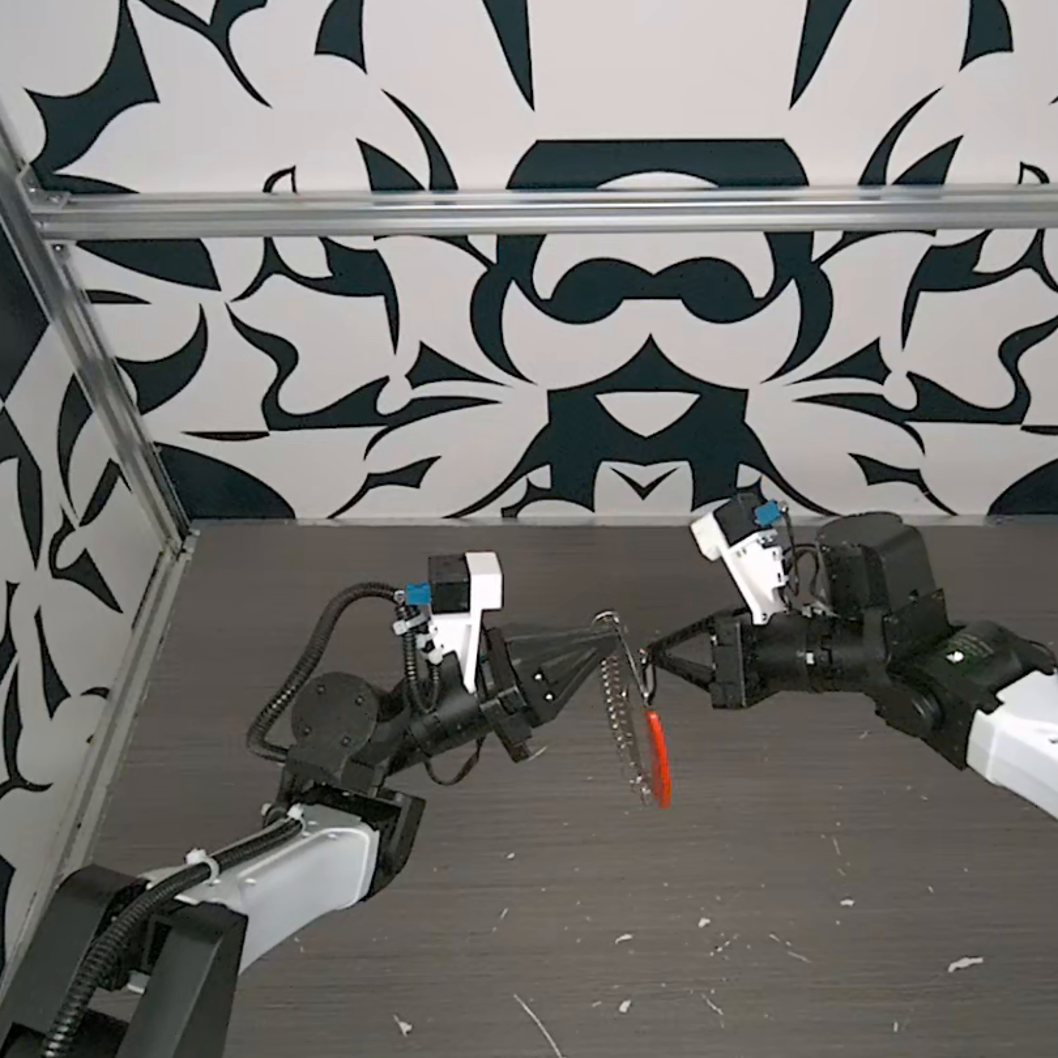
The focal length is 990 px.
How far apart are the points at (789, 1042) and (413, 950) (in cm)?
34.1
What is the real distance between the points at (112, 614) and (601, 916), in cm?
69.1
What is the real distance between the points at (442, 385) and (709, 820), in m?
0.572
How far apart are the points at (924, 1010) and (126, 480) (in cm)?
104.4
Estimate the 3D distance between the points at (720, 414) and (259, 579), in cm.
60.2
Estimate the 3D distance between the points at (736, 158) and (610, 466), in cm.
39.7
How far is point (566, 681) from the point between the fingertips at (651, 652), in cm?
9.2
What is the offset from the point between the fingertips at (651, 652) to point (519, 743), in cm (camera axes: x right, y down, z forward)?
-9.6, 6.1, -9.1
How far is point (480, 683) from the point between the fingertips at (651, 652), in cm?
16.1
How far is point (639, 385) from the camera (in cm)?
113.0
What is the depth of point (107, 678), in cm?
114.7
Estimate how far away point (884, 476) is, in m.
1.252
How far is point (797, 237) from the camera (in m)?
0.996
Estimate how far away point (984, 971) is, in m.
0.889
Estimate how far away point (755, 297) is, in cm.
105.7
